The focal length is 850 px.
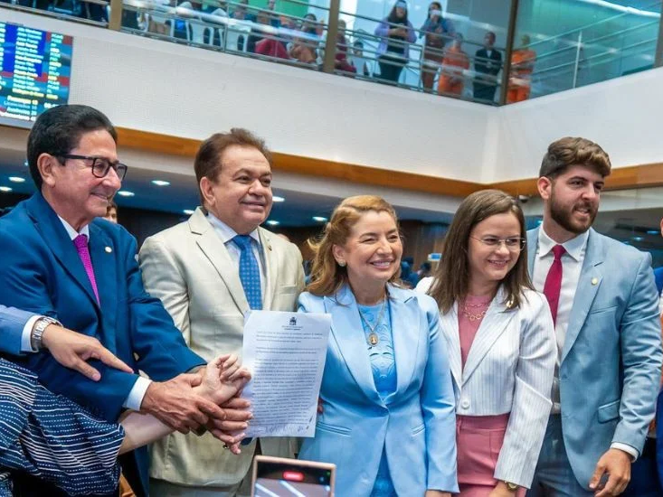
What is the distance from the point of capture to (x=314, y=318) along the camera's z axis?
86.8 inches

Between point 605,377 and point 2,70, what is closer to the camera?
point 605,377

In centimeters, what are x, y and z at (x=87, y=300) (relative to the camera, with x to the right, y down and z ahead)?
(-63, 14, 216)

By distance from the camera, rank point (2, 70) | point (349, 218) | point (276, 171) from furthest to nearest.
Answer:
point (276, 171), point (2, 70), point (349, 218)

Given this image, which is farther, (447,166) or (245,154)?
(447,166)

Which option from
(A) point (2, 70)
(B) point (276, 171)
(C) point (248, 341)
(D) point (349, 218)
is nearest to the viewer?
(C) point (248, 341)

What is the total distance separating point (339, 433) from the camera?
2382mm

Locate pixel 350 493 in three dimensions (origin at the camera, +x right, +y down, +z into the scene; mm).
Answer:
(52, 684, 2362)

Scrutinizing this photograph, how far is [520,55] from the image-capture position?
10.7 meters

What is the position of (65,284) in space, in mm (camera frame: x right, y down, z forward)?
(-684, 92, 2135)

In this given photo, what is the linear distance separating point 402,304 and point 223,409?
68cm

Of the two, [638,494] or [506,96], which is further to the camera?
[506,96]

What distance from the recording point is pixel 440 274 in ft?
9.18

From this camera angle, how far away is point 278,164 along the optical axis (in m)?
9.29

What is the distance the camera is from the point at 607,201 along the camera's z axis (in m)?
8.84

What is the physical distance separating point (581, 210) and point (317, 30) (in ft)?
24.2

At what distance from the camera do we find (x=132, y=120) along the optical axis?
863cm

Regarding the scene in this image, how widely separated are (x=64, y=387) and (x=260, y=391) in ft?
1.64

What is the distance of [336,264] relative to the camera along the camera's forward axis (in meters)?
2.60

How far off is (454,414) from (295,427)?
0.50 m

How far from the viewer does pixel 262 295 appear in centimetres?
260

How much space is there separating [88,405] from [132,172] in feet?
24.3

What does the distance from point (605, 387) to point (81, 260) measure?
167cm
